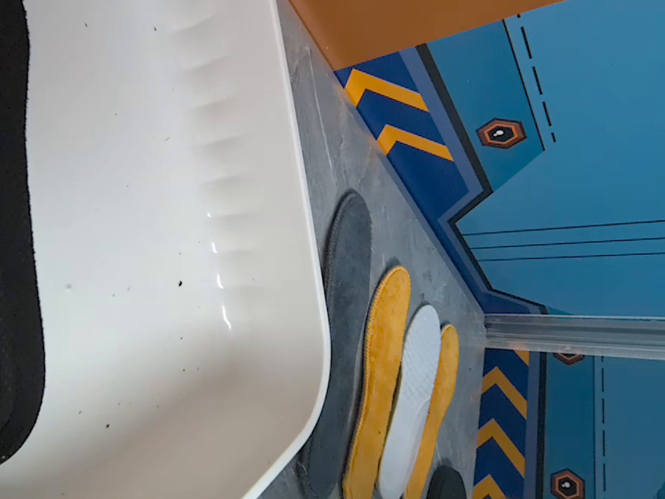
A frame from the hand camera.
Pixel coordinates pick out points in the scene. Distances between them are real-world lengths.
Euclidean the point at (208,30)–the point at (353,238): 24.9 cm.
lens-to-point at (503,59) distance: 48.2 cm.
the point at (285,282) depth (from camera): 31.5 cm.
